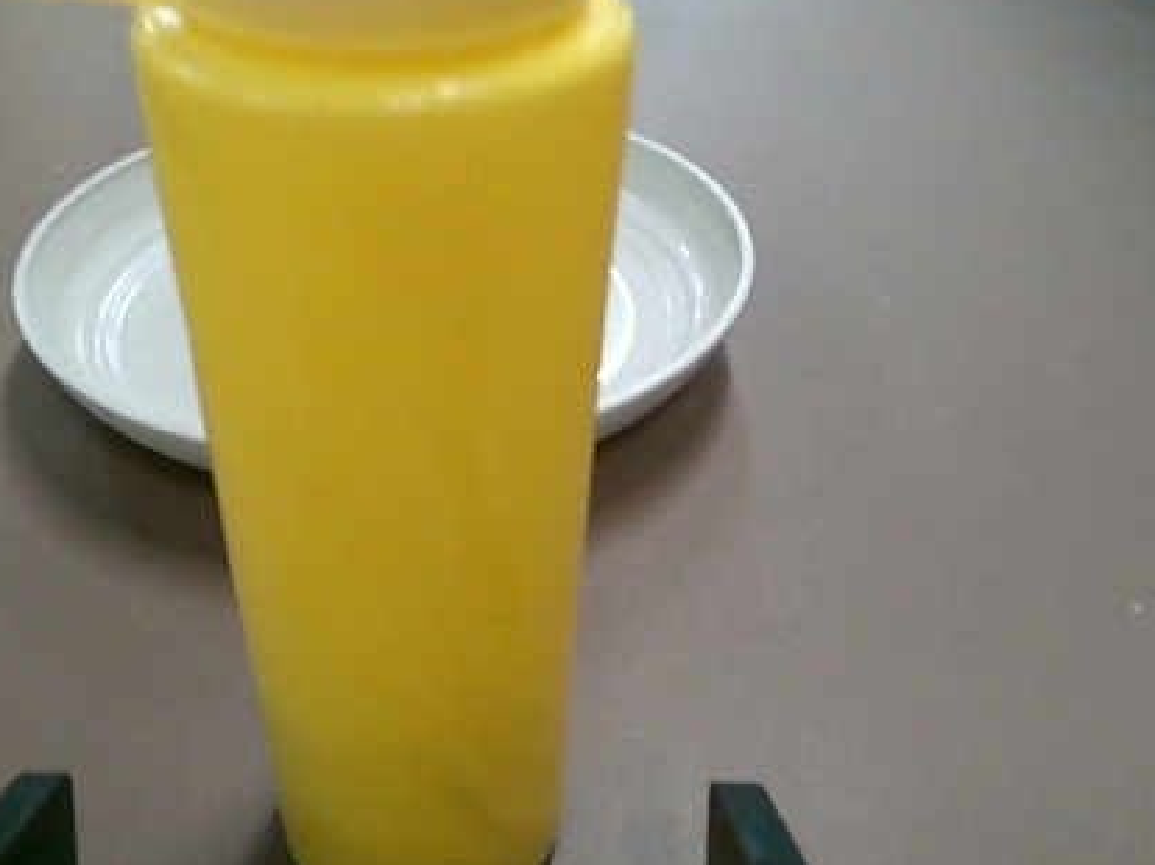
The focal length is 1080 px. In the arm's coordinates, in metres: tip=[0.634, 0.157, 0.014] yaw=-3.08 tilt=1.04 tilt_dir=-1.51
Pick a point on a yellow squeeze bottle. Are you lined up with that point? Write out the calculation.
Yellow squeeze bottle: pixel (383, 51)
Where the gripper would land if lowered vertically: (402, 805)
Error right in the image ≈ 0.006 m
Error up in the image ≈ -0.010 m (measured in the arm's xy plane; from this camera angle, the point appears above the landing spot)
Image right, in the arm's axes = (cos(yaw), sin(yaw)) = (cos(-3.08), sin(-3.08)) = (-0.998, -0.062)
Image up, in the arm's axes = (-sin(yaw), cos(yaw)) = (0.062, -0.998)
Move = error right × image right + error up × image up = 0.006 × (-0.998, -0.062) + (-0.010) × (0.062, -0.998) = (-0.007, 0.010) m
New position = tip + move = (0.634, 0.157) + (-0.007, 0.010) = (0.627, 0.167) m
Length of the move = √((-0.007)² + 0.010²) = 0.012 m
Lined up (within 0.02 m)? 0.012 < 0.02, so yes
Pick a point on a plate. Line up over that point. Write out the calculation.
Plate: pixel (96, 302)
Where the gripper would land if lowered vertically: (402, 805)
Error right in the image ≈ -0.088 m
Error up in the image ≈ 0.160 m
Image right, in the arm's axes = (cos(yaw), sin(yaw)) = (cos(-3.08), sin(-3.08)) = (-0.998, -0.062)
Image up, in the arm's axes = (-sin(yaw), cos(yaw)) = (0.062, -0.998)
Move = error right × image right + error up × image up = -0.088 × (-0.998, -0.062) + 0.160 × (0.062, -0.998) = (0.098, -0.154) m
New position = tip + move = (0.634, 0.157) + (0.098, -0.154) = (0.732, 0.003) m
Length of the move = √(0.098² + (-0.154)²) = 0.183 m
Already lined up (within 0.02 m)? 0.183 ≥ 0.02, so no
